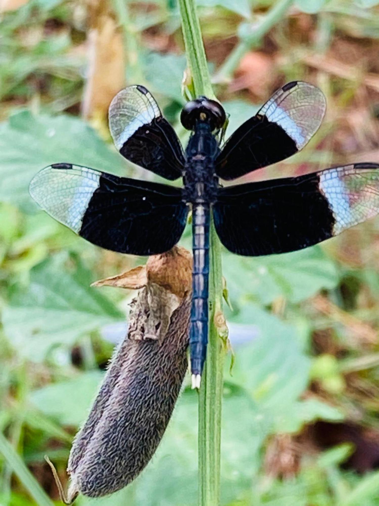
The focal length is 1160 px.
Give me the range from the camera to the hairy brown seed pod. Answer in centimeters. Roughly is fine. Digits only.
Answer: 13
The spot at (267, 214) closer than the spot at (36, 141)? (yes/no)
Answer: Yes
What depth does the camera see the spot at (31, 142) at (centimeters)? Roughly is fine. Digits only.
Answer: 19
Work out how far the spot at (287, 215) is from the camera's viewpoint. Answer in centimeters. Roughly is fine. Digits only.
Answer: 15
